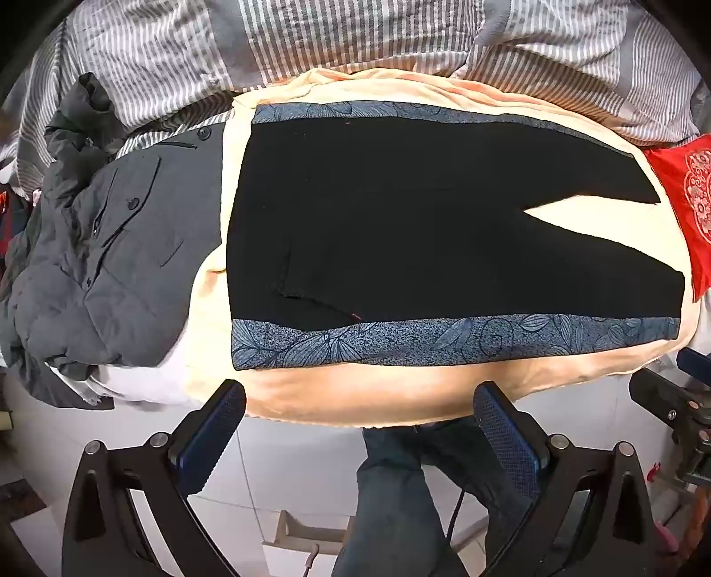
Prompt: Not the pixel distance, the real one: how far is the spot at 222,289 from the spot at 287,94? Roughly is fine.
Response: roughly 33cm

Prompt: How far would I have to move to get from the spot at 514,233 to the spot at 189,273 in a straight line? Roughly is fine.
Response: About 41cm apart.

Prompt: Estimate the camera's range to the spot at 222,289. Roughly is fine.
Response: That's 28cm.

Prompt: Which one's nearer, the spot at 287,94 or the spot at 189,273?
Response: Should be the spot at 189,273.

